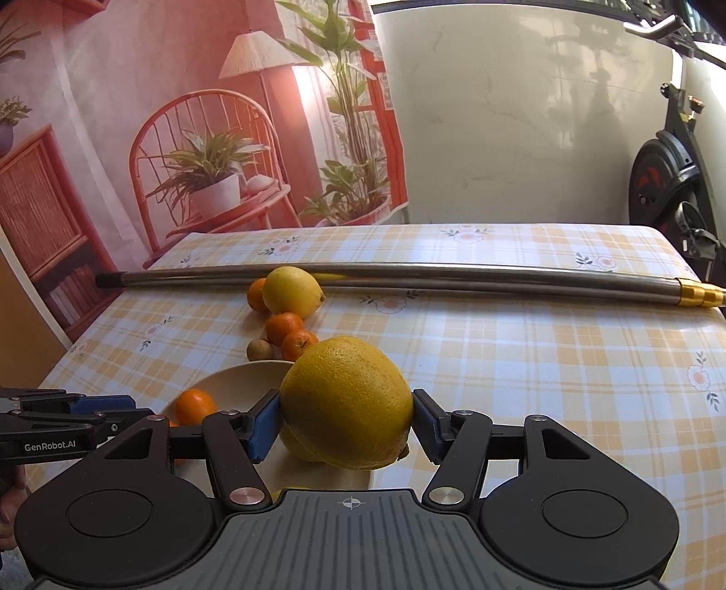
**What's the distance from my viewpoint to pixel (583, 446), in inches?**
2.6

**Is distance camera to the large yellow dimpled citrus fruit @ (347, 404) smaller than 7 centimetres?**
No.

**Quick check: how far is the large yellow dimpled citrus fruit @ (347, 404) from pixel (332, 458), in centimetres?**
2.5

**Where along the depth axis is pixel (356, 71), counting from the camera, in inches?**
34.8

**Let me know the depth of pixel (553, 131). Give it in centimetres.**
99.3

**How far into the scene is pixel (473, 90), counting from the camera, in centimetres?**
100.5

